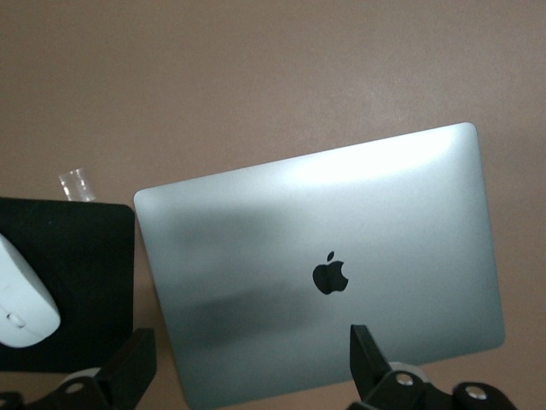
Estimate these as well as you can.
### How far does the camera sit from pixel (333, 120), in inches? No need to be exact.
11 in

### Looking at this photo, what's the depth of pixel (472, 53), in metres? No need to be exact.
0.29 m

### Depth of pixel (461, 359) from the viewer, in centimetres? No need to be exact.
31 cm

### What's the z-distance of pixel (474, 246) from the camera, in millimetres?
298 mm

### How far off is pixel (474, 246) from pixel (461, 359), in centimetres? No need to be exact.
11 cm

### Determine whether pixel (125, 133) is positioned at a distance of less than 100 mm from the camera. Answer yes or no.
no

